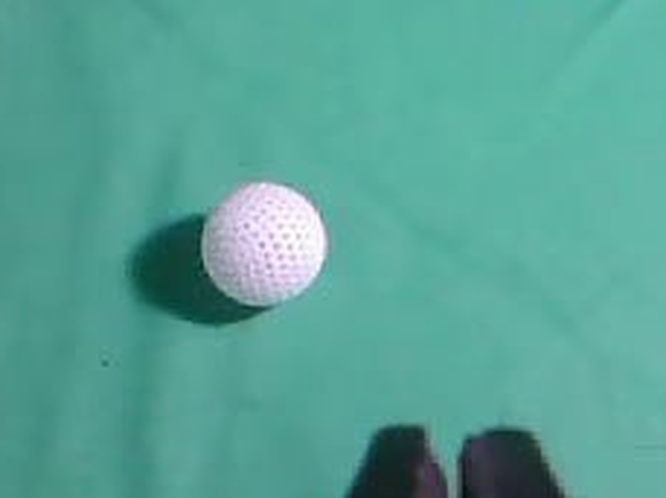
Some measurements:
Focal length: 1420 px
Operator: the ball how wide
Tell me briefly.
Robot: About 1.6 inches, judging by the image.
